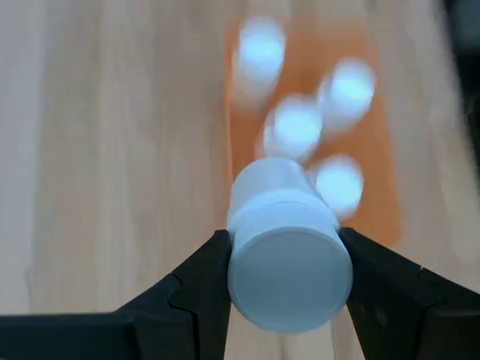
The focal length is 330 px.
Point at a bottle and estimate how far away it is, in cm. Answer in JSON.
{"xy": [259, 56], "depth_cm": 24.1}
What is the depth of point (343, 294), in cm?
8.9
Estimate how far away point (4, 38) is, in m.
0.28
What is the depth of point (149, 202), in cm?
27.2
